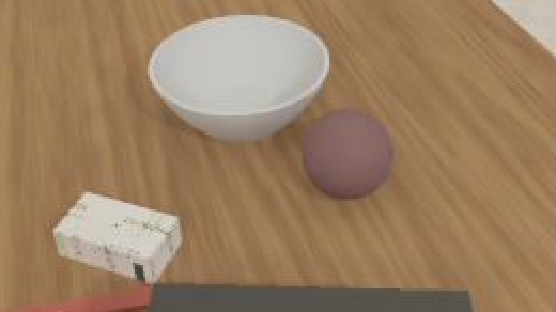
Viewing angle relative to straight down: 49 degrees
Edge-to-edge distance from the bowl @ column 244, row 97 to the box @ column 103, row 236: 0.070 metres
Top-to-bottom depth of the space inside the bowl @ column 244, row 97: 0.044 metres
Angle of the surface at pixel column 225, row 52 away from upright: 34 degrees
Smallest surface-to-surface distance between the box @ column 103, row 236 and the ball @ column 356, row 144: 0.082 metres
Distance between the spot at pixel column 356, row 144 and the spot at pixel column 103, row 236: 0.153 metres
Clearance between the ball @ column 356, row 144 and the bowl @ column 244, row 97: 0.018 metres
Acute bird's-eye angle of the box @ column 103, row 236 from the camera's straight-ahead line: 68 degrees
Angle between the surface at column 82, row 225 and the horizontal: 1 degree
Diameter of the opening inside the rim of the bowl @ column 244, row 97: 0.119 metres
